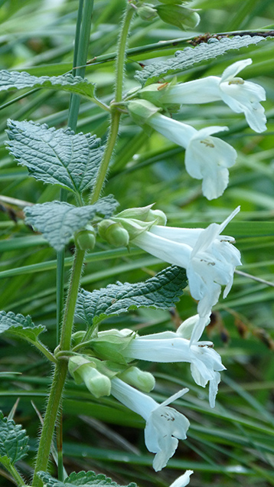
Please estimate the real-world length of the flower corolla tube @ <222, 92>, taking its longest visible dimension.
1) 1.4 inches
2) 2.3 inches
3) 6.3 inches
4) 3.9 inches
1) 1.4 inches
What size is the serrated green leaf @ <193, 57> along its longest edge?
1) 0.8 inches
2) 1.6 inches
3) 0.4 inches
2) 1.6 inches
